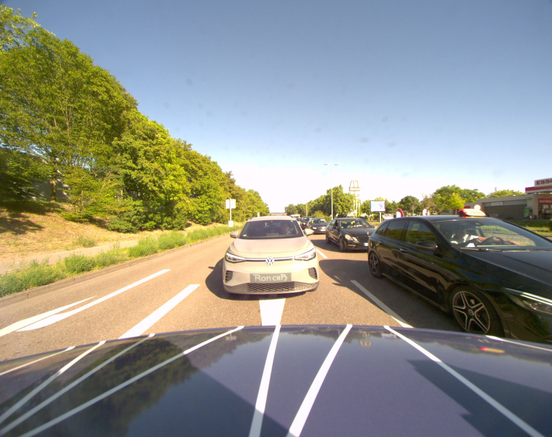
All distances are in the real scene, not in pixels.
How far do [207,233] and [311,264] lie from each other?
44.0 feet

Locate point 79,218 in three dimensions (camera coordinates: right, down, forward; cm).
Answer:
(-1187, 1, 1285)

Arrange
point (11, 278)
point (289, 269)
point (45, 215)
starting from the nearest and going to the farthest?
point (289, 269) < point (11, 278) < point (45, 215)

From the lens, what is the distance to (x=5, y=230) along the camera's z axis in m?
9.59

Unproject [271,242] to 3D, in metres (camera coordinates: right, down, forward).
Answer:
(-0.11, 0.54, 4.65)

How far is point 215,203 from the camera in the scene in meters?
29.7

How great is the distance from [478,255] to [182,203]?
21.3 meters

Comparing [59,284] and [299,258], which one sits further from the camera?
[59,284]

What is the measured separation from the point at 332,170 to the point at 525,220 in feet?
96.6

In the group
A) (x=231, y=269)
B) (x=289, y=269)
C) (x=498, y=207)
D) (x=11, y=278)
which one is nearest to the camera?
(x=289, y=269)

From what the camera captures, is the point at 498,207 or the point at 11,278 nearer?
the point at 11,278

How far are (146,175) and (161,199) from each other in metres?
2.89

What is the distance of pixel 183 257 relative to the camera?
10003 mm

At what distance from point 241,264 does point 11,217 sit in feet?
47.6

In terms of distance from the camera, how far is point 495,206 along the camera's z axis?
132 feet

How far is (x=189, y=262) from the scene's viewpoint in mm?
8700

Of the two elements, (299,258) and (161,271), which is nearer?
(299,258)

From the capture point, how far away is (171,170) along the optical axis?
16.8 m

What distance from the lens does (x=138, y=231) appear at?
54.6ft

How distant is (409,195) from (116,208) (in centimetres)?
7122

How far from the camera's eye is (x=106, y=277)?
6640 millimetres

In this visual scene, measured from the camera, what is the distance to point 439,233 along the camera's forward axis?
3.53 metres

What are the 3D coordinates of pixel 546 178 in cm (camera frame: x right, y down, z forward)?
(3511, -514, 2690)
